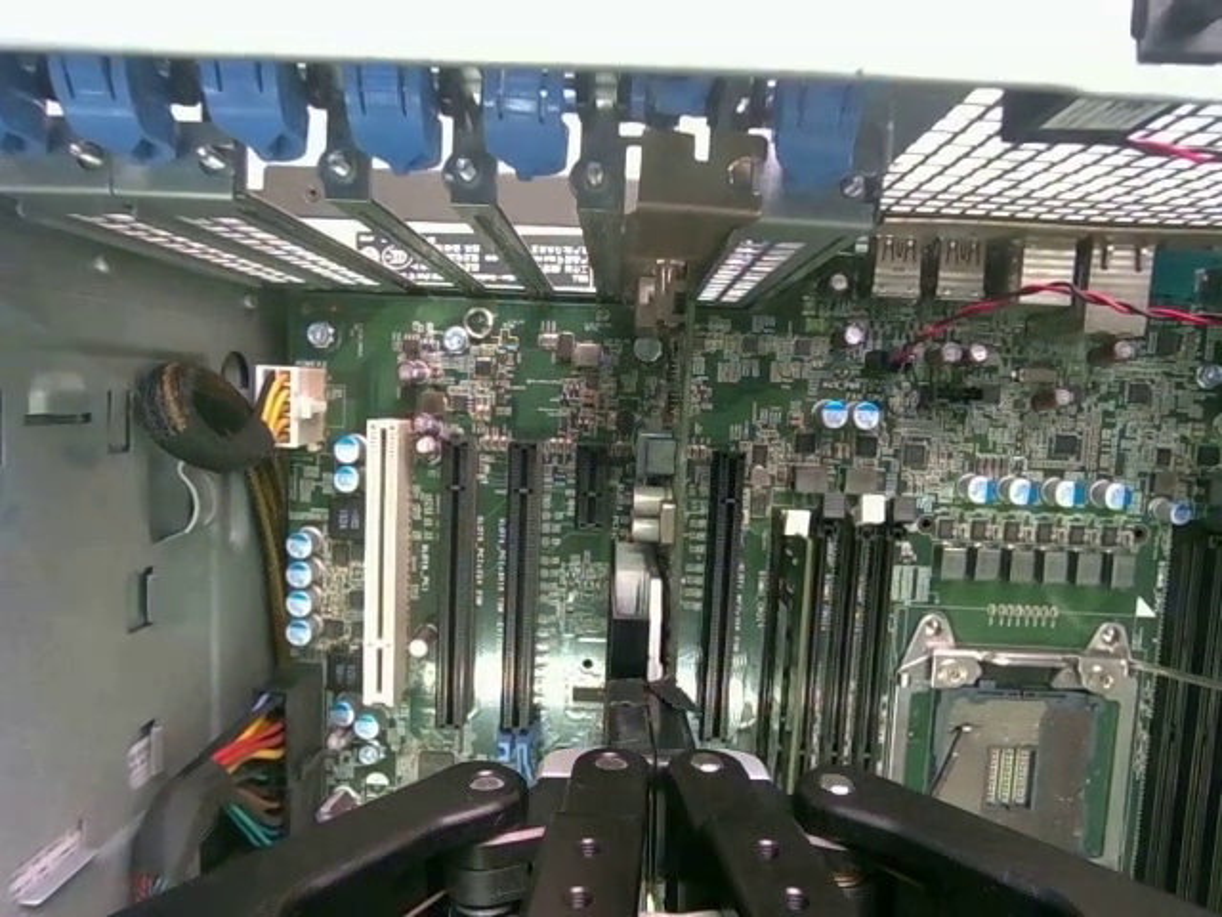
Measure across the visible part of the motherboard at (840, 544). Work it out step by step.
Physical span ≈ 27.3 cm
Endpoints: (290, 499), (1167, 572)
Span in pixels = sqrt((1167 - 290)^2 + (572 - 499)^2) = 880 px
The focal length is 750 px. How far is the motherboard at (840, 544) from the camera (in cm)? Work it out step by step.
Depth = focal length * physical span / span in pixels = 750 * 27.3 / 880 = 23.3 cm
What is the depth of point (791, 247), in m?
0.137
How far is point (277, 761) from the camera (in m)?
0.217
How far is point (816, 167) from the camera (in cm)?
10.9
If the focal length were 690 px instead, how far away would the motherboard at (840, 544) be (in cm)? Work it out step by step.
Depth = focal length * physical span / span in pixels = 690 * 27.3 / 880 = 21.4 cm
